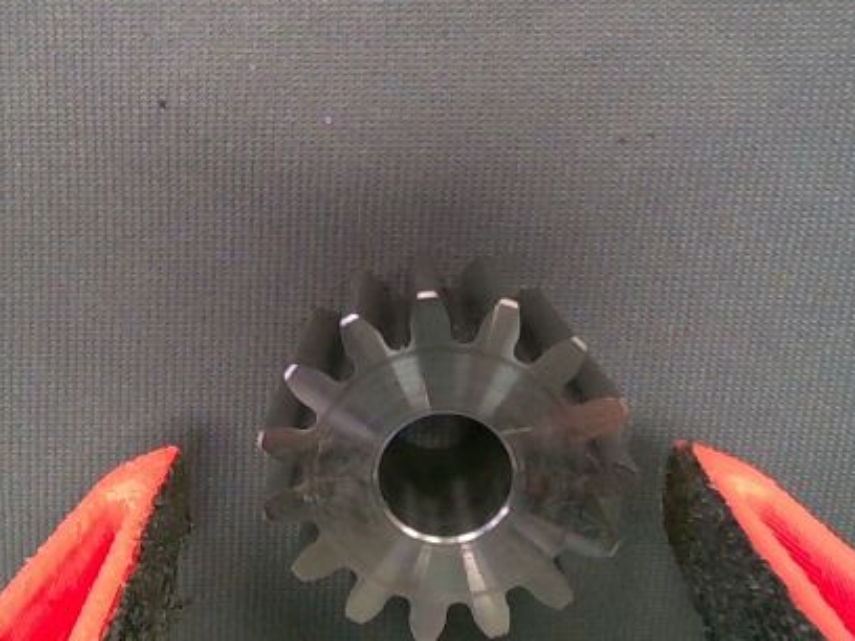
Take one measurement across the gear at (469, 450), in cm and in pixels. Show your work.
Physical size ~ 3.8 cm
Edge pixels: (273, 473), (622, 433)
Size in pixels = sqrt((622 - 273)**2 + (473 - 433)**2) = 351 px
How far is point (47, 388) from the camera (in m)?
0.115
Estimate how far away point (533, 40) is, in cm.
10.3
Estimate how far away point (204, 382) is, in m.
0.113
